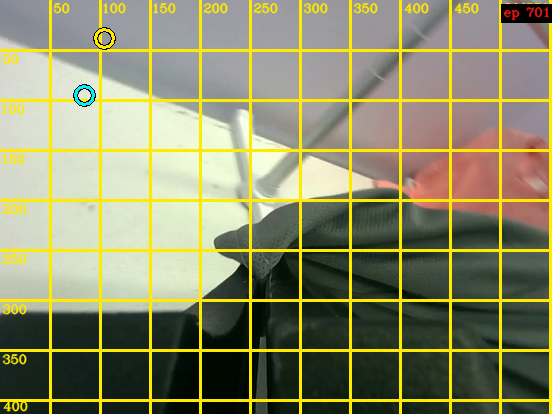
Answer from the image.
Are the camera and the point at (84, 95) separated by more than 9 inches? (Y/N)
Y.
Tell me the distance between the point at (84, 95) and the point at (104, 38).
About 3.9 inches.
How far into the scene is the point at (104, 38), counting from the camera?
About 20.5 inches.
